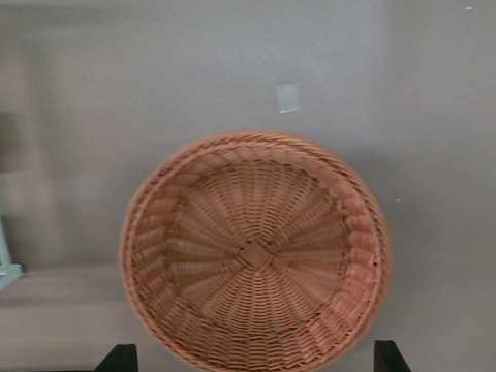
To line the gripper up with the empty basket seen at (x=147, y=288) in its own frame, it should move 14.3 centimetres left and 9.7 centimetres down.
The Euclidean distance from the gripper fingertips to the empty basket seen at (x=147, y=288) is 33.4 centimetres.
